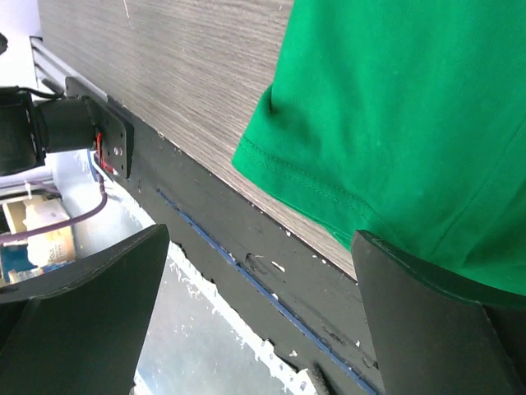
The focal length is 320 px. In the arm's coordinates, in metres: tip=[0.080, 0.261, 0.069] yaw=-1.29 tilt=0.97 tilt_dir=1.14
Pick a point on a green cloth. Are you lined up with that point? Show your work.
Green cloth: pixel (386, 127)
Going straight down, the gripper lands at: (314, 215)
Offset right in the picture ≈ 0.032 m
Offset up in the picture ≈ 0.049 m
Picture right, in the arm's axes = (cos(yaw), sin(yaw)) = (cos(-1.29), sin(-1.29)) = (0.277, -0.961)
Picture up, in the arm's axes = (-sin(yaw), cos(yaw)) = (0.961, 0.277)
Move = offset right * picture right + offset up * picture up = 0.032 * (0.277, -0.961) + 0.049 * (0.961, 0.277) = (0.056, -0.017) m
New position = tip + move = (0.080, 0.261) + (0.056, -0.017) = (0.136, 0.244) m
Distance to move = sqrt(0.056^2 + (-0.017)^2) = 0.059 m
Lined up (within 0.02 m)? 0.059 >= 0.02, so no
